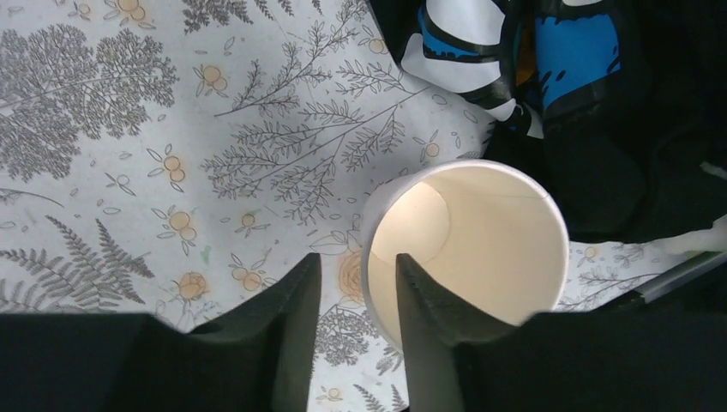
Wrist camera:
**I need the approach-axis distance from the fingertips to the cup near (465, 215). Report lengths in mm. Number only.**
62

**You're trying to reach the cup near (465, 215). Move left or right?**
right

